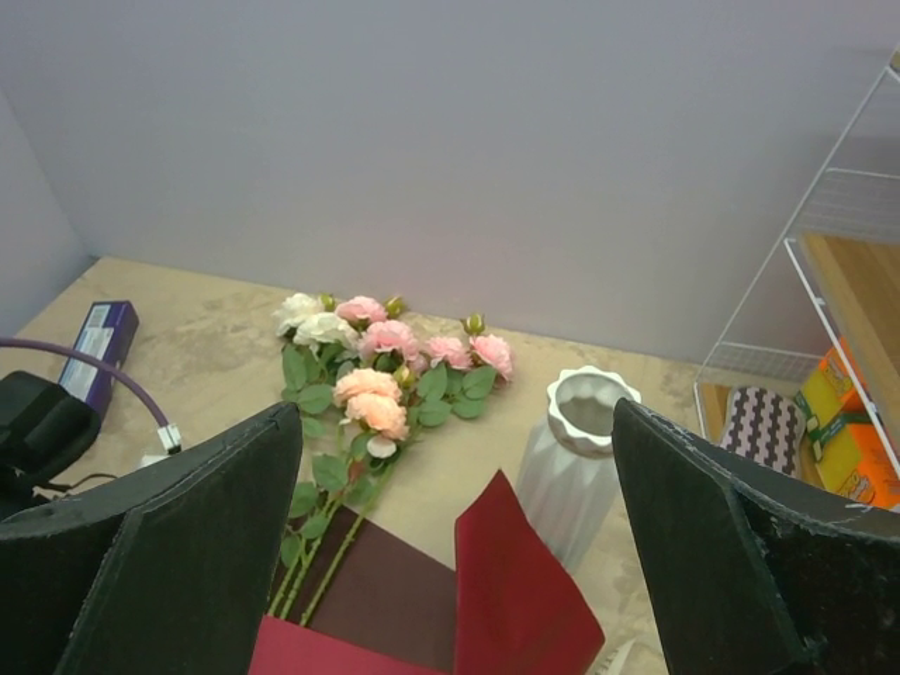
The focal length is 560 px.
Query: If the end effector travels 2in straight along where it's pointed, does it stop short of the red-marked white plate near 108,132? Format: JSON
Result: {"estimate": null}
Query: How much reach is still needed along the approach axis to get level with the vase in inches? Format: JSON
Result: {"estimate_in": 4.3}
